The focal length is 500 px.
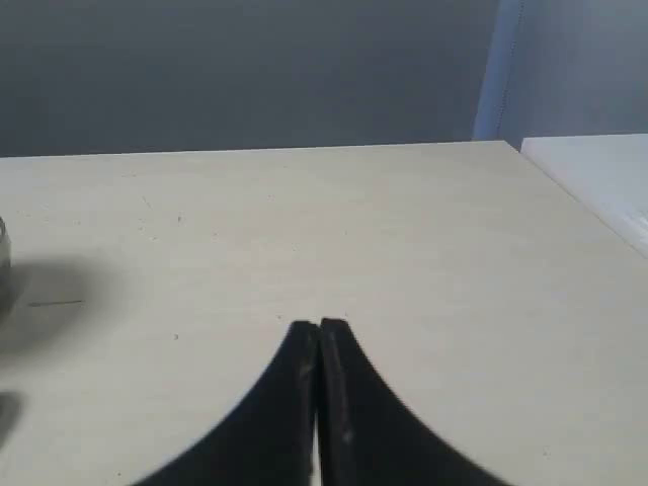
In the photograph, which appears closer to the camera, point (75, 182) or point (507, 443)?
point (507, 443)

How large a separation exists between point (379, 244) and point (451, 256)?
0.07m

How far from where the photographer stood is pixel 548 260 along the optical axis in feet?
1.52

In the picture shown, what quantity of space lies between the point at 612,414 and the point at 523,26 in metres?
0.69

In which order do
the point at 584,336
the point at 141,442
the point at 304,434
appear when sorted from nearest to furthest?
the point at 304,434 → the point at 141,442 → the point at 584,336

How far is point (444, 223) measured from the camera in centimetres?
51.8

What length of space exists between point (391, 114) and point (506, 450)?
66.7 centimetres

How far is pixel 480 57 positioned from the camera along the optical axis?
0.85 meters

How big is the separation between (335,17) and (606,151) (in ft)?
1.44

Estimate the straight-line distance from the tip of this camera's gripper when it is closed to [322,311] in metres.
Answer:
0.28

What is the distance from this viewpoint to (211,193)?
0.57 m

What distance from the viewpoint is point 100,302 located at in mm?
410

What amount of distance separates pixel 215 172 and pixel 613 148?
1.708 ft

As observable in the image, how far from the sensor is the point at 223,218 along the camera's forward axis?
20.63 inches

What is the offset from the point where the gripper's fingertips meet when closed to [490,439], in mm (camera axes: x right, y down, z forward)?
(103, 101, 186)

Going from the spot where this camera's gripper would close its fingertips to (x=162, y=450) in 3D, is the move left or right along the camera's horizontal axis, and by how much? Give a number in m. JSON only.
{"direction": "left", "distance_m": 0.094}

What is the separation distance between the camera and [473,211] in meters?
0.54

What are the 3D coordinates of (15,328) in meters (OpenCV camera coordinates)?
(-0.234, 0.081, 0.384)

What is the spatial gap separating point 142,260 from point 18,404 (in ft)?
0.53

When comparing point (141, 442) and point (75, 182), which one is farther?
point (75, 182)

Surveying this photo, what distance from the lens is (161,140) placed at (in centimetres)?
83.9

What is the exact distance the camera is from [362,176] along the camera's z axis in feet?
2.00

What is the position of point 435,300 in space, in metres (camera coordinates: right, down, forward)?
(0.094, 0.065, 0.415)

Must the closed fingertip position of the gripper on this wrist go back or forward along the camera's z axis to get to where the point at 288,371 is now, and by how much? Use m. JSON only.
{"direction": "back", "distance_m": 0.030}

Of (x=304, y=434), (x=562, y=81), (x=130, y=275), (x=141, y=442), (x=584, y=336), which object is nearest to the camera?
(x=304, y=434)

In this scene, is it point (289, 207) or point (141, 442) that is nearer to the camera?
point (141, 442)

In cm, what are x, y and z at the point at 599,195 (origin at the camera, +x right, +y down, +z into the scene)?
(30.7, -2.9, 55.8)
